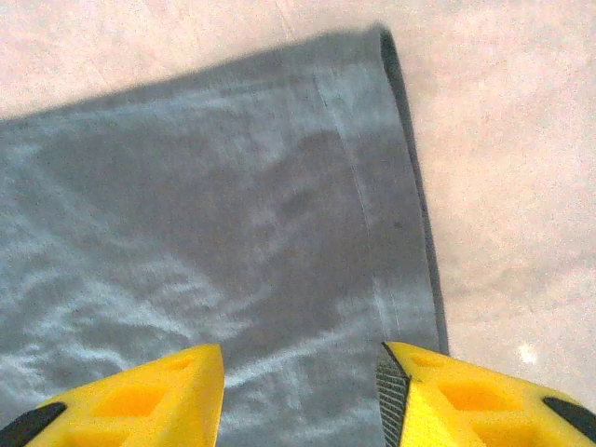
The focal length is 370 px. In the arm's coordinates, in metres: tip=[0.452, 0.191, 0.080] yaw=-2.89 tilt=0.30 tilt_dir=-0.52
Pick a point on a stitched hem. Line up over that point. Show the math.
Stitched hem: pixel (372, 214)
Spot straight below the gripper: (331, 269)
Gap right in the image ≈ 0.016 m
Gap up in the image ≈ 0.025 m
Image right, in the arm's axes = (cos(yaw), sin(yaw)) = (cos(-2.89), sin(-2.89)) = (-0.969, -0.249)
Image up, in the arm's axes = (-sin(yaw), cos(yaw)) = (0.249, -0.969)
Move = gap right · image right + gap up · image up = 0.016 · (-0.969, -0.249) + 0.025 · (0.249, -0.969) = (-0.009, -0.028) m
Target = tip + move = (0.452, 0.191) + (-0.009, -0.028) = (0.443, 0.163) m
Distance to move = √((-0.009)² + (-0.028)²) = 0.029 m
Lined up before the move (within 0.02 m)? 0.029 ≥ 0.02, so no
